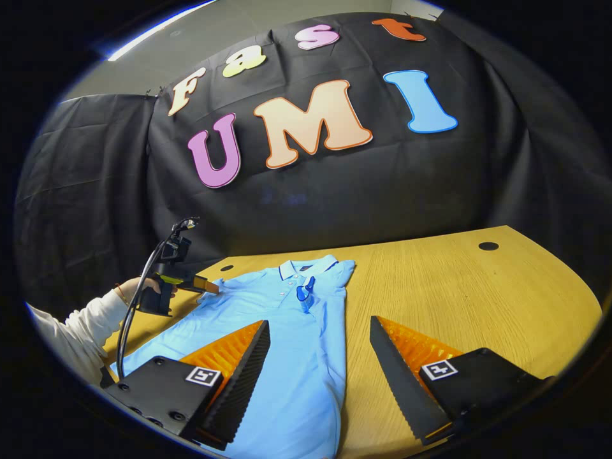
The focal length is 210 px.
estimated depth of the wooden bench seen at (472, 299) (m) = 0.229
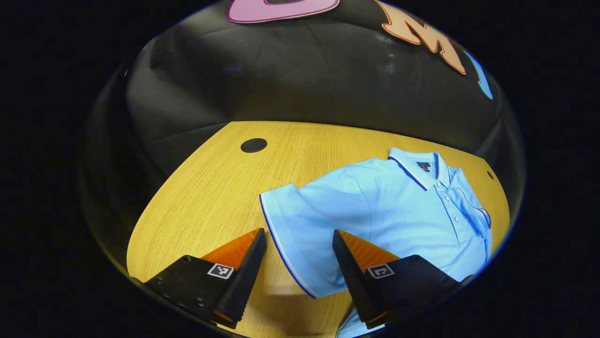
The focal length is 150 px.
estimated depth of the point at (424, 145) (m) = 0.321
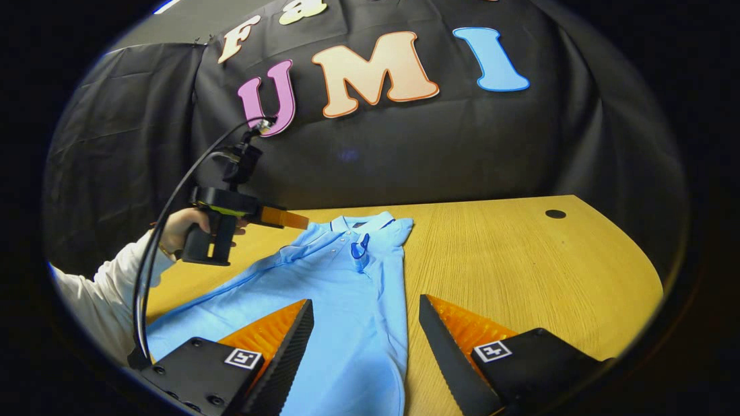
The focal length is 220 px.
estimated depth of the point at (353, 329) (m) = 0.221
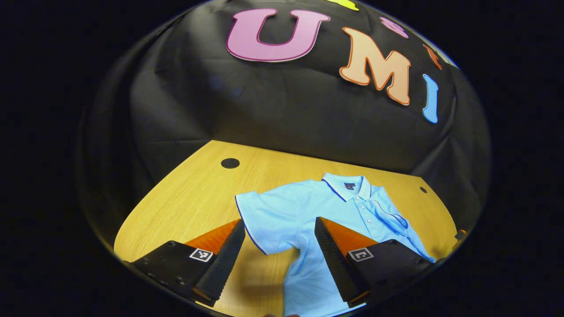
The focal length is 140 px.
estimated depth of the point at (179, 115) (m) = 0.373
